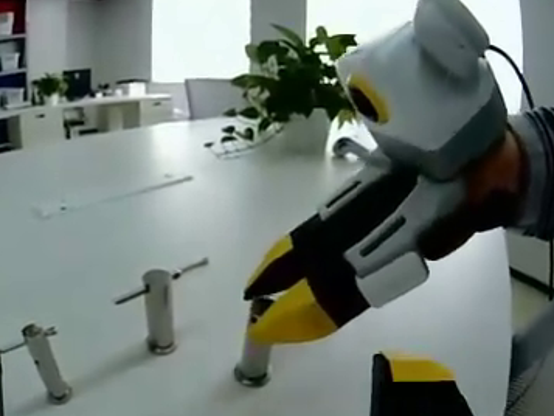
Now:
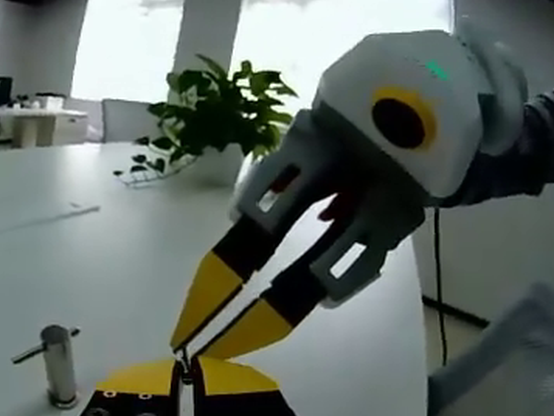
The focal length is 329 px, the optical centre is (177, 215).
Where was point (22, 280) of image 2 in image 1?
[121, 243]
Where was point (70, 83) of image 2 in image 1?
[150, 66]
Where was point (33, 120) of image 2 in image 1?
[117, 107]
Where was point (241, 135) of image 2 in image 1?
[325, 100]
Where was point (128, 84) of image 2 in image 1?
[209, 60]
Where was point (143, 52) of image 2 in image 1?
[218, 29]
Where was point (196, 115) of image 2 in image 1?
[279, 84]
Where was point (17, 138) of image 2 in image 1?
[104, 125]
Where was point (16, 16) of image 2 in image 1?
[83, 10]
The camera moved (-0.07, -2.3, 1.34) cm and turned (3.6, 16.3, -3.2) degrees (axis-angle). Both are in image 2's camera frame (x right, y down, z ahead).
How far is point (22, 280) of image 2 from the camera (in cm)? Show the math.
Same point in image 1: (121, 243)
Lens distortion: too large to triangulate
Depth by eye ≈ 34.1 cm
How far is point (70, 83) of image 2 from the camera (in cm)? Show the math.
Same point in image 1: (150, 66)
Lens distortion: too large to triangulate
Depth by eye ≈ 425.8 cm
